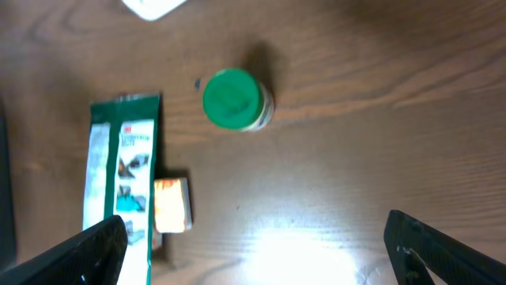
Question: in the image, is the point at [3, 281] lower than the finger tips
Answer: Yes.

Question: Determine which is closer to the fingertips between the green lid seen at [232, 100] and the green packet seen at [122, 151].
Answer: The green lid is closer.

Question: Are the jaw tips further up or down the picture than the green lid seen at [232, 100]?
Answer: The jaw tips are further down in the picture.

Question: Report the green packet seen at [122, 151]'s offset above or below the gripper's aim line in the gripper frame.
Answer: Move the gripper 104 mm down.

